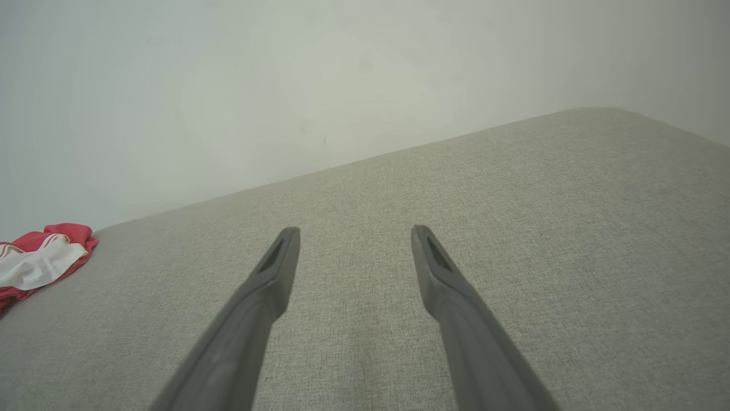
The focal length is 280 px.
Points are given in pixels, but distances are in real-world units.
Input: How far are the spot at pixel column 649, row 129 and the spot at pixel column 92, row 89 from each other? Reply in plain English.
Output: The vector from the spot at pixel column 649, row 129 to the spot at pixel column 92, row 89 has a length of 92.4cm.
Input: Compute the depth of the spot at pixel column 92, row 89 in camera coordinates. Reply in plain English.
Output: The camera's distance to the spot at pixel column 92, row 89 comes out to 53.3cm.
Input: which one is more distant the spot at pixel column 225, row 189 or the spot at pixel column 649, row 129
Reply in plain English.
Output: Of the spot at pixel column 225, row 189 and the spot at pixel column 649, row 129, the more distant from the viewpoint is the spot at pixel column 225, row 189.
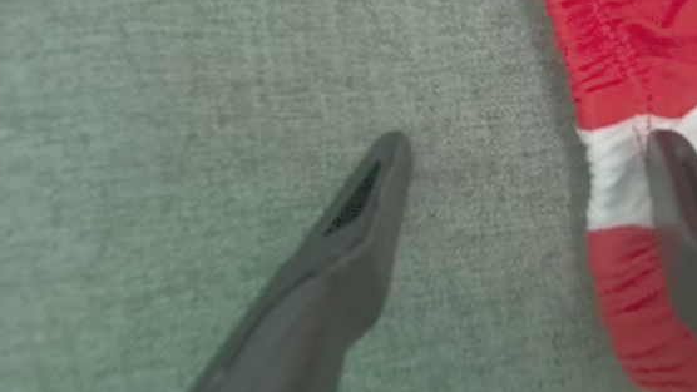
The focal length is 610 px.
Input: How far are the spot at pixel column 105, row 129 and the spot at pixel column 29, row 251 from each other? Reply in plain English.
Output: The vector from the spot at pixel column 105, row 129 to the spot at pixel column 29, row 251 has a length of 2.1cm.
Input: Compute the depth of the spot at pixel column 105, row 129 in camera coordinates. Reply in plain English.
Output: The camera's distance to the spot at pixel column 105, row 129 comes out to 10.6cm.
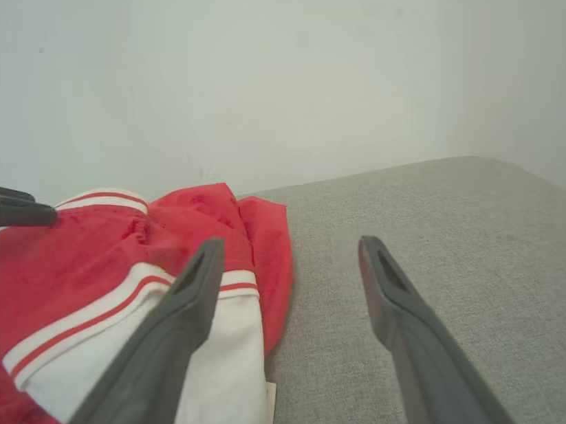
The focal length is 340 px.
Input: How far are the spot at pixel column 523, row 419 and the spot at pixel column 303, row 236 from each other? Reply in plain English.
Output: The vector from the spot at pixel column 523, row 419 to the spot at pixel column 303, row 236 has a length of 22.4cm.
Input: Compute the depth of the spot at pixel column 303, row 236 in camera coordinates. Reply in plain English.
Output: The camera's distance to the spot at pixel column 303, row 236 comes out to 33.5cm.
